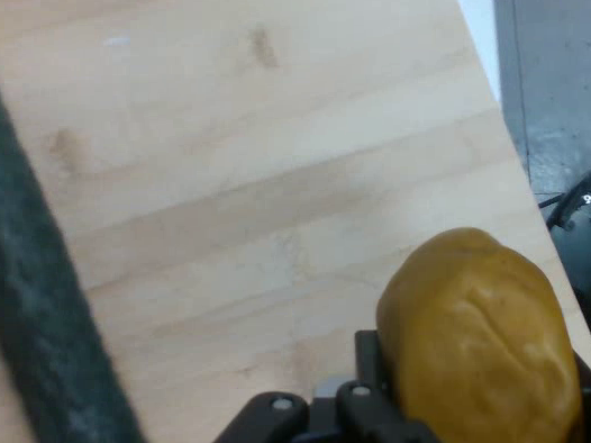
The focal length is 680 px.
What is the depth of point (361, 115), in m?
0.29
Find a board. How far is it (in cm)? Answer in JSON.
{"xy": [267, 200], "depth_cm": 28.7}
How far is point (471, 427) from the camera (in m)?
0.14
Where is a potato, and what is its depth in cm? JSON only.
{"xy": [480, 346], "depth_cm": 14.0}
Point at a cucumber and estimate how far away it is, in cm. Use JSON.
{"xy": [48, 346], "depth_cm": 24.4}
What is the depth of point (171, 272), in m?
0.28
